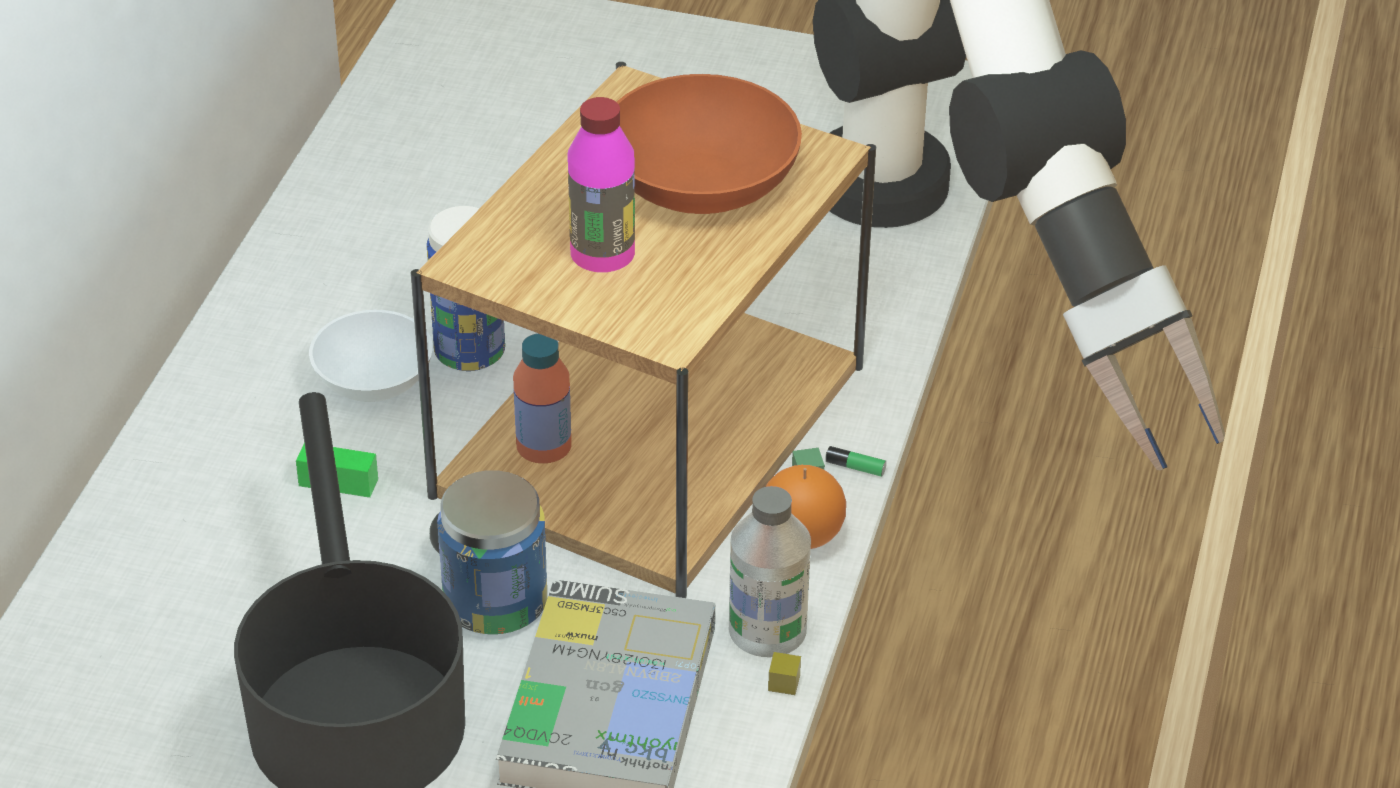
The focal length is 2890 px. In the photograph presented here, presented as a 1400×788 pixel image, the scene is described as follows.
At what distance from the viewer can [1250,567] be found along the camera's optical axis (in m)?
3.54

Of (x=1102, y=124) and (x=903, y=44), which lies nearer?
(x=1102, y=124)

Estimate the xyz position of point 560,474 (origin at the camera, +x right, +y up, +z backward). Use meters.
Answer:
(-0.116, -0.067, -2.403)

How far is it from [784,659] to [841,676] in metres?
1.17

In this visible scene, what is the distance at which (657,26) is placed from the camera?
9.563 feet

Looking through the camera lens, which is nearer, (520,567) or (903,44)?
(520,567)

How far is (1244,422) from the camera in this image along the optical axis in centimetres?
190.2

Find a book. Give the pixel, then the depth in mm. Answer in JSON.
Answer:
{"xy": [607, 690], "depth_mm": 2205}

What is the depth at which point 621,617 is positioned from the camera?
7.424ft

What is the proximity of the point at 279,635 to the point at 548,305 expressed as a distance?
328 millimetres

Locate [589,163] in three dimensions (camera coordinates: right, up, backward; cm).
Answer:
(-8.3, 17.4, -218.1)

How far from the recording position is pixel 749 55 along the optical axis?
9.444 ft

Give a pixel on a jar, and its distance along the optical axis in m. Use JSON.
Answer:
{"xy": [493, 551], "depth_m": 2.224}

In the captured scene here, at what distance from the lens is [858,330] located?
2.50 metres

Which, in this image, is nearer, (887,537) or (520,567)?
(520,567)

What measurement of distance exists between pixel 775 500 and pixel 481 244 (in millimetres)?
311

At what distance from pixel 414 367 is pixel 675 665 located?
1.419 ft

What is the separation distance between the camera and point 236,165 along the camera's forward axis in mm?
2885

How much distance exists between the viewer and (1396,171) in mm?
4137
